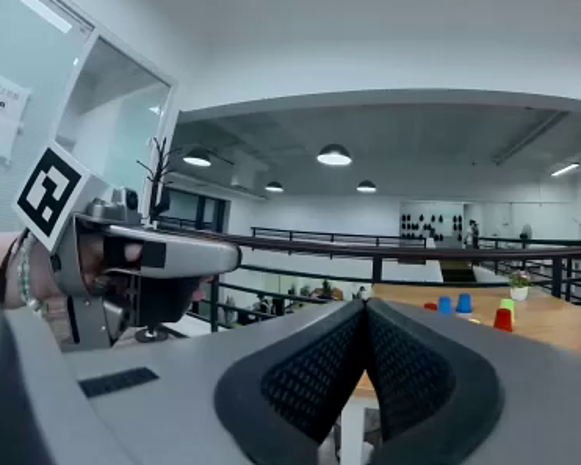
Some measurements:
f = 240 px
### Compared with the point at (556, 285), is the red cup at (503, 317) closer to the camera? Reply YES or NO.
YES.

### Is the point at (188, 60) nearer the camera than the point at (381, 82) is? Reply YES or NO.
NO.

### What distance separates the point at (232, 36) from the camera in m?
About 2.11 m.

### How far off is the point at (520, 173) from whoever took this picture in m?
About 3.79 m.

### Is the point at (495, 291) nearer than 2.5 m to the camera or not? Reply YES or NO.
YES.

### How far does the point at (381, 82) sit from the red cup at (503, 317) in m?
About 1.65 m.

